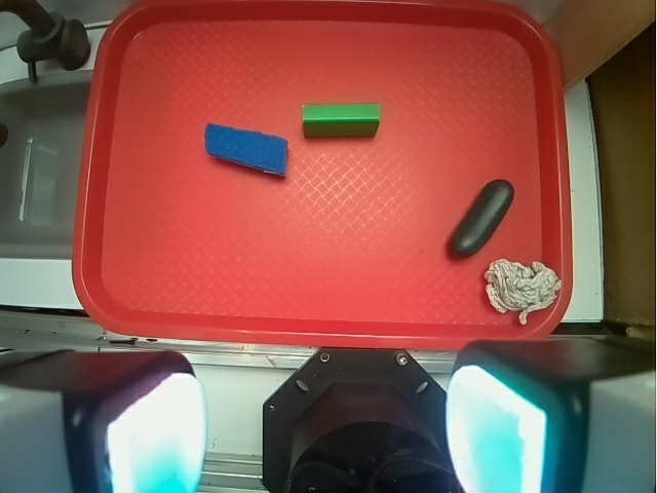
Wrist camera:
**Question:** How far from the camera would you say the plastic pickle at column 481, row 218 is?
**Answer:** 26.2 cm

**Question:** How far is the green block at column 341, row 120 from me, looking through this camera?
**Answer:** 26.5 cm

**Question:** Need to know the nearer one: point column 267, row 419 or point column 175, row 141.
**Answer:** point column 267, row 419

